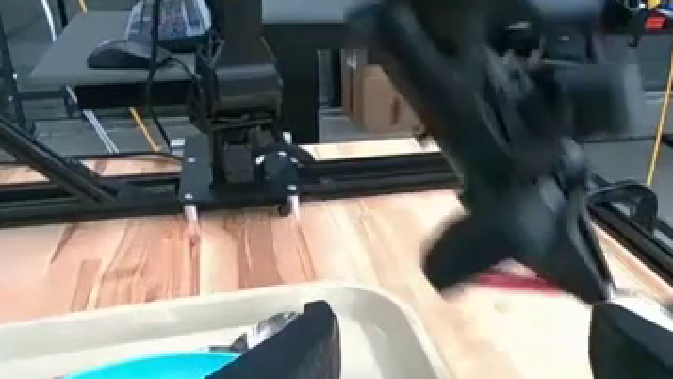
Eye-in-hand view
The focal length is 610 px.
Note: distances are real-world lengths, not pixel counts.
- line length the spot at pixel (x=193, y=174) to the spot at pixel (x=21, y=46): 3.147 meters.
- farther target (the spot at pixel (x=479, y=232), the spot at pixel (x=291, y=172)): The spot at pixel (x=291, y=172).
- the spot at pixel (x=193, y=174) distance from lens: 0.705 meters.
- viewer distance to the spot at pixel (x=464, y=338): 0.458 meters.
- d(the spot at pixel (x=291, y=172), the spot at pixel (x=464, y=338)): 0.309 meters.
